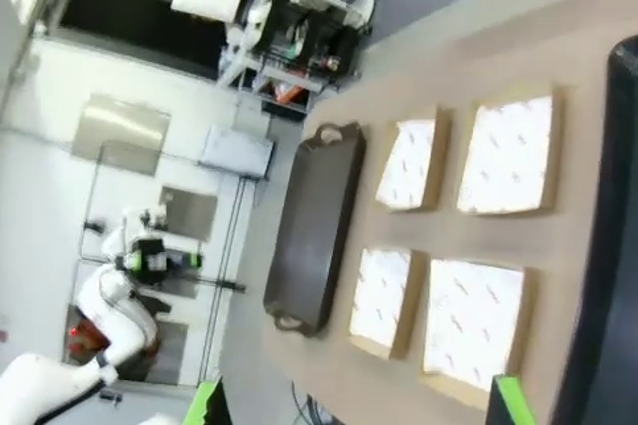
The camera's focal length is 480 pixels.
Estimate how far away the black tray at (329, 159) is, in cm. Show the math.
True size ≈ 40.8 cm
Edges: (291, 330), (336, 126)
Size in the image = √((336 - 291)² + (330 - 126)²) = 209 px
Depth = focal length × true size / size in the image = 480 × 40.8 / 209 = 93.7 cm
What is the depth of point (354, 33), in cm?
289.8
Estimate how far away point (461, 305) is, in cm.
52.2
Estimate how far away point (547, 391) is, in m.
0.409
